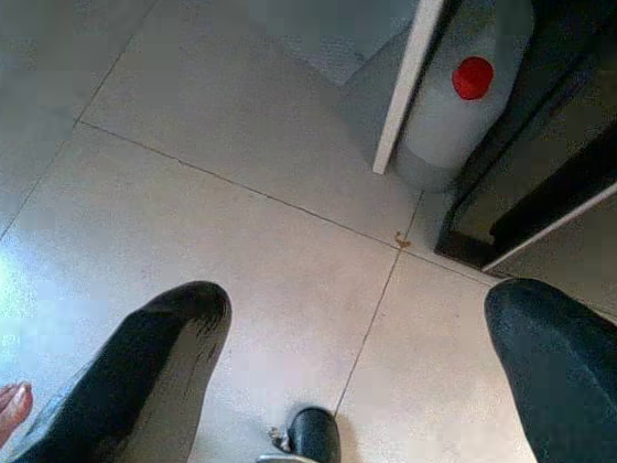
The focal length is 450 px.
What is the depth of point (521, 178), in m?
0.46
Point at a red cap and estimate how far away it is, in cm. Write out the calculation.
Position in the image: (463, 93)
Opposite edges: (458, 64), (486, 92)
Size in the image = √((486 - 458)² + (92 - 64)²) = 40 px
Physical size ≈ 4.3 cm
Depth = focal length · physical size / size in the image = 450 · 4.3 / 40 = 48.4 cm
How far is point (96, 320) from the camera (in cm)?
64.4
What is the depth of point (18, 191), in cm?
69.4
